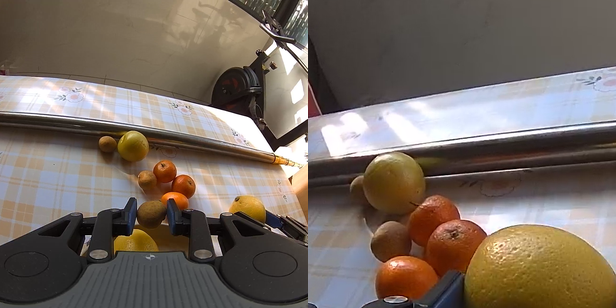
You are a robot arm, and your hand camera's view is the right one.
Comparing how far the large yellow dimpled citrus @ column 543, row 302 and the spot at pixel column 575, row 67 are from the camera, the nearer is the large yellow dimpled citrus @ column 543, row 302.
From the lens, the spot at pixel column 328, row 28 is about 1.75 metres away.
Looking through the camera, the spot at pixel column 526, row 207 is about 0.29 metres away.
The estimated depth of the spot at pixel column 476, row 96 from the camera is 0.49 metres.
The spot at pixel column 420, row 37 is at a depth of 1.62 metres.
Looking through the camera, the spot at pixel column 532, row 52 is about 1.48 metres away.
